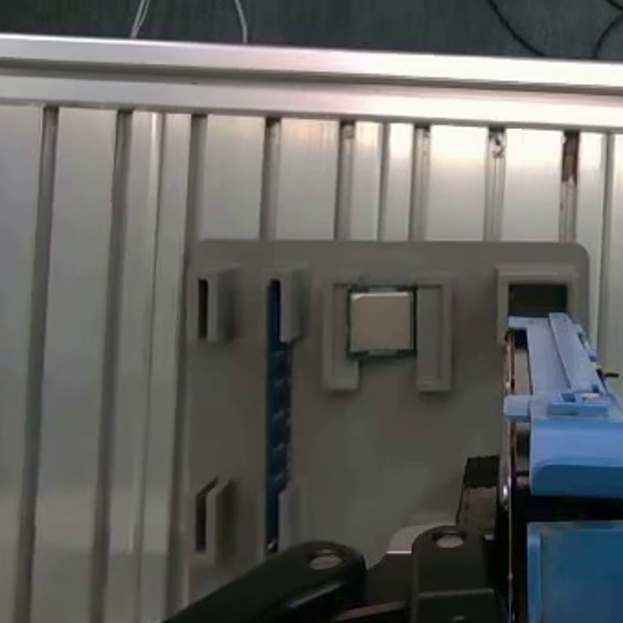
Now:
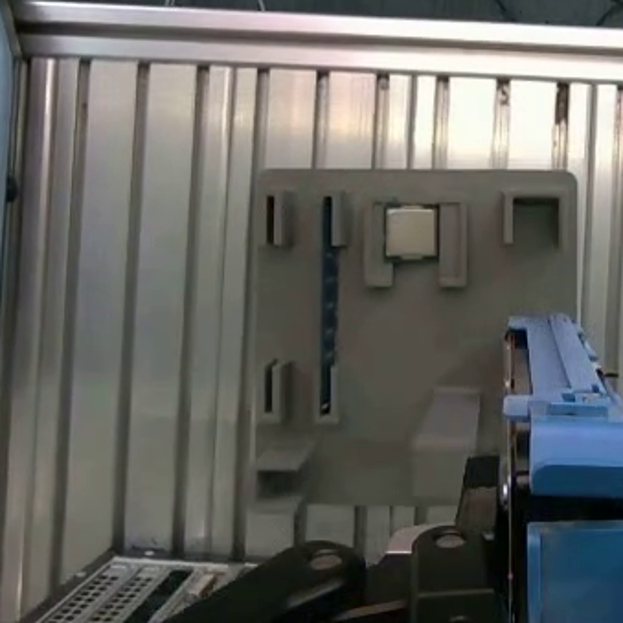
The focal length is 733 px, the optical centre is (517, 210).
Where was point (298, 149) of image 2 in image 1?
[243, 215]
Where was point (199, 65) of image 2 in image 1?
[120, 109]
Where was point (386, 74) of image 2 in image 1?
[352, 121]
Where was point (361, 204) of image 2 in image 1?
[318, 287]
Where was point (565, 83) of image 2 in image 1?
[573, 132]
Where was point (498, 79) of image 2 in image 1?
[491, 127]
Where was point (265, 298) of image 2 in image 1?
[201, 402]
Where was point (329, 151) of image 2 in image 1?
[282, 217]
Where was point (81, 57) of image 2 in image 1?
out of view
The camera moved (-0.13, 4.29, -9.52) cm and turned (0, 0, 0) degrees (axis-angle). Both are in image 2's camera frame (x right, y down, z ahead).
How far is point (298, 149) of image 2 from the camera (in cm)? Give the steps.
Same point in image 1: (243, 215)
Lens distortion: small
Corrected for the turn = (243, 215) rotated by (0, 0, 0) degrees = (243, 215)
Disparity in y = 215 - 149 = 66 px
Pixels from centre = 215 - 210 = 5 px
Depth = (focal length × move down - pixels from centre × move ahead) / disparity = (733 × 4.29 - 5 × (-9.52)) / 66 = (3144.57 - (-47.6)) / 66 = 3192.17 / 66 = 48.4 cm
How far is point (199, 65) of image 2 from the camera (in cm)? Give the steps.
Same point in image 1: (120, 109)
Lens distortion: small
Corrected for the turn = (120, 109) rotated by (0, 0, 0) degrees = (120, 109)
Disparity in x = 120 - 199 = -79 px
Pixels from centre = 120 - 517 = -397 px
Depth = (focal length × move right - pixels from centre × move ahead) / disparity = (733 × (-0.13) - (-397) × (-9.52)) / (-79) = (-95.29 - 3779.44) / (-79) = -3874.73 / (-79) = 49.0 cm
